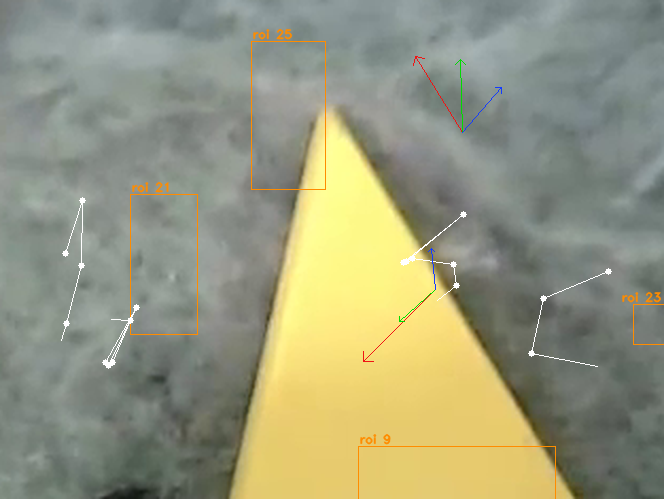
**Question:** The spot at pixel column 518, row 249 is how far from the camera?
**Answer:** around 10.5 cm

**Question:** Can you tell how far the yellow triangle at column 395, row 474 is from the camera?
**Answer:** around 10.5 cm

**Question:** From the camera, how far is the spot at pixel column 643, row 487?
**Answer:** around 11.7 cm

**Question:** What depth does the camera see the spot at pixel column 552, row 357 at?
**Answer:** around 11.0 cm

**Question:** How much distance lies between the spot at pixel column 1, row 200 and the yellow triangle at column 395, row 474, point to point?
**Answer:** around 5.2 cm

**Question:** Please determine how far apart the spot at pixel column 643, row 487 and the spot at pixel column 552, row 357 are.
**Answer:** around 2.2 cm

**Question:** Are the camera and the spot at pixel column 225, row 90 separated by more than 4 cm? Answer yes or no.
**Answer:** yes

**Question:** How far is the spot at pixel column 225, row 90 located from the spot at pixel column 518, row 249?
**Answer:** around 3.5 cm

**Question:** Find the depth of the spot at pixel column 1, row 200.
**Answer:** around 9.8 cm

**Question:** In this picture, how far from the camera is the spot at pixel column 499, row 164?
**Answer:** around 10.2 cm

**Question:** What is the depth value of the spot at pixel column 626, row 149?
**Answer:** around 10.2 cm

